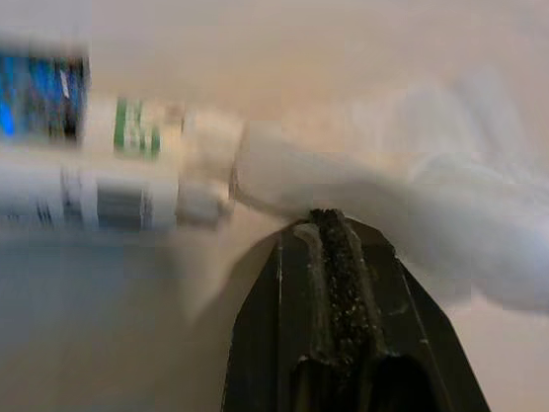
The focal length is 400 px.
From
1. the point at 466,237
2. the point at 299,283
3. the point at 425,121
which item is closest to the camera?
the point at 299,283

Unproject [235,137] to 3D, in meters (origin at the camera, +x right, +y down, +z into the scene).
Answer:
(-0.009, -0.015, 0.089)

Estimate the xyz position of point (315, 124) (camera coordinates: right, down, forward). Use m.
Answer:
(0.011, -0.021, 0.106)

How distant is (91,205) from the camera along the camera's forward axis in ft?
0.247

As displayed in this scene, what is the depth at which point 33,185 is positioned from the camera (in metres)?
0.071

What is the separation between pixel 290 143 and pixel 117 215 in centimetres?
4.1

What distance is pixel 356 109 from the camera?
112 millimetres

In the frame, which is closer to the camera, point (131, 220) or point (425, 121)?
point (131, 220)

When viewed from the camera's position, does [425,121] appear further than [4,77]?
Yes

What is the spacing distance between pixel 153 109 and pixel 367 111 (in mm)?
59

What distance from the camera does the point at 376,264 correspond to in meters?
0.069

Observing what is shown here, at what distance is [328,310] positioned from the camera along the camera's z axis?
6.3cm

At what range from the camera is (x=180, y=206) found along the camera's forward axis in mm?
83

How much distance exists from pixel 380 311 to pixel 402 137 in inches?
2.42

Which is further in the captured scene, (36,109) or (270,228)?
(270,228)

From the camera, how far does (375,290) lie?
0.209ft

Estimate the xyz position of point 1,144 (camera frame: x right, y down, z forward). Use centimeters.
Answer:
(-4.7, -1.1, 7.0)

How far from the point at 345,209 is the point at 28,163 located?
65 mm

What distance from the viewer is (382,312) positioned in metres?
0.061

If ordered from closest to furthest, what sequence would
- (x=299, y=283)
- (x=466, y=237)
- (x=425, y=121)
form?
(x=299, y=283) < (x=466, y=237) < (x=425, y=121)

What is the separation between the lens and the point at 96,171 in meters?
0.074

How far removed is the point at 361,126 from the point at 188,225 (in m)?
0.053
